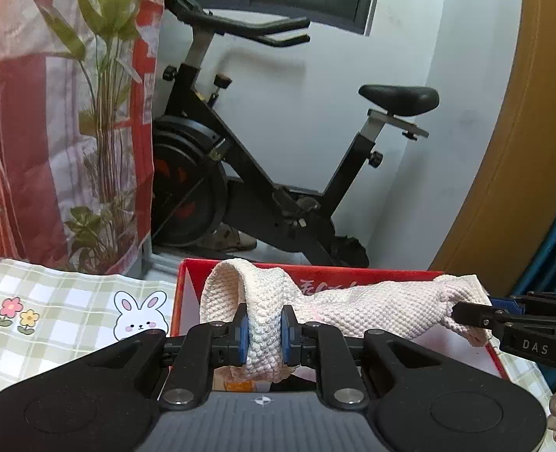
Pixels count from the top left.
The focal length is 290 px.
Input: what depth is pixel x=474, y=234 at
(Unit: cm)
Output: 59.8 centimetres
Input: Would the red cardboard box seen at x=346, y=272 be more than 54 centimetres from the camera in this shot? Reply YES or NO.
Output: NO
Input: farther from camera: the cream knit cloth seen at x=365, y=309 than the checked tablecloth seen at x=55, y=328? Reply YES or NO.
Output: NO
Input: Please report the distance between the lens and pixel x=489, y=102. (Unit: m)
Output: 0.568 metres
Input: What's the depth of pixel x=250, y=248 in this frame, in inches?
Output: 51.4 inches
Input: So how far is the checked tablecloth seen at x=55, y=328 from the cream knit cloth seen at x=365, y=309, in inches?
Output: 13.9 inches
